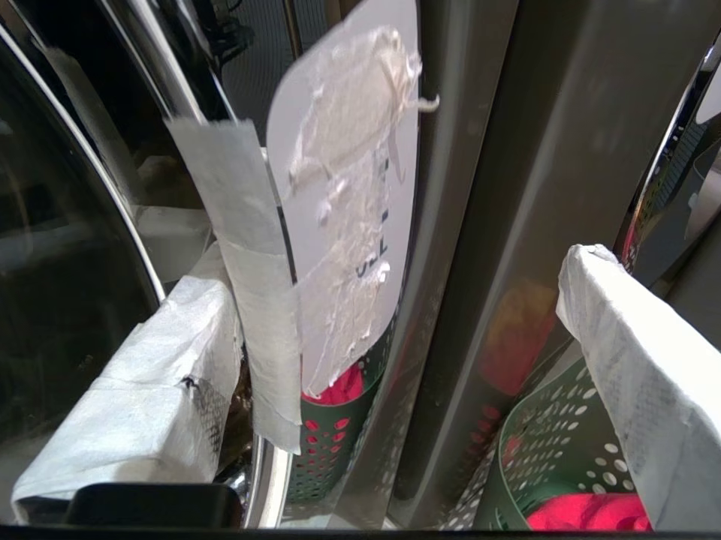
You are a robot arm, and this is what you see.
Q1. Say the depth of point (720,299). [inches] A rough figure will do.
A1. 27 inches

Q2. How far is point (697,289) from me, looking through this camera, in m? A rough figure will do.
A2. 0.70 meters

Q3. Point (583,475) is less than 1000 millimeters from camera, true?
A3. Yep

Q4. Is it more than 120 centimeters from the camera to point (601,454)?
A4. Nope

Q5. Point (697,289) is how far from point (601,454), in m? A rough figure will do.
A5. 0.34 meters

